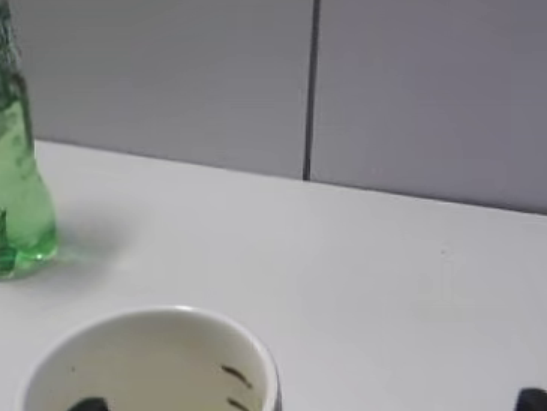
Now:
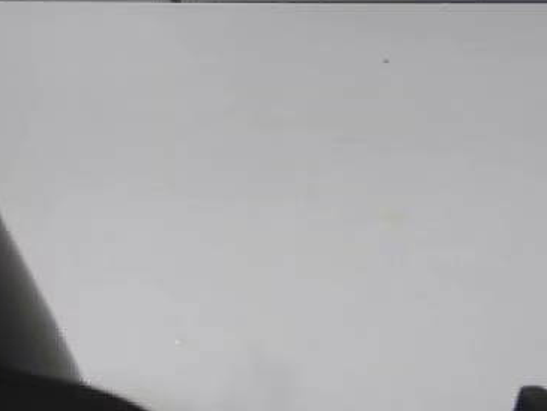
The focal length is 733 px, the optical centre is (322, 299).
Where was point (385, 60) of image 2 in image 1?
[445, 249]
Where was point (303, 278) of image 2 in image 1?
[380, 403]
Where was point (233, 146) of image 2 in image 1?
[342, 305]
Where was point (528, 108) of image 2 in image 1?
[533, 300]
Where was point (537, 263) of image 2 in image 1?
hidden
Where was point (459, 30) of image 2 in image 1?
[497, 230]
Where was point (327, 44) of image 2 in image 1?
[407, 231]
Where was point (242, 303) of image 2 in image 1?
out of view
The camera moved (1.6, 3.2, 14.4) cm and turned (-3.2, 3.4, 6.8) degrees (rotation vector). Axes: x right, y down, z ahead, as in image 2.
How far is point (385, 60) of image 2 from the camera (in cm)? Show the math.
In image 1: (445, 249)
Lens distortion: small
Without the rotation = (445, 249) rotated by (3.2, -3.4, -6.8) degrees = (392, 197)
Disparity in y = 197 - 60 = 137 px
Pixels from centre = 197 - 299 = -102 px
Depth = (focal length × move down - pixels from centre × move ahead) / disparity = (733 × 3.2 - (-102) × 14.4) / 137 = (2345.6 - (-1468.8)) / 137 = 3814.4 / 137 = 27.8 cm
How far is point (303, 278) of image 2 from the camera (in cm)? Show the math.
In image 1: (380, 403)
Lens distortion: small
Without the rotation = (380, 403) rotated by (3.2, -3.4, -6.8) degrees = (346, 356)
Disparity in y = 356 - 278 = 78 px
Pixels from centre = 356 - 299 = 57 px
Depth = (focal length × move down - pixels from centre × move ahead) / disparity = (733 × 3.2 - 57 × 14.4) / 78 = (2345.6 - 820.8) / 78 = 1524.8 / 78 = 19.5 cm
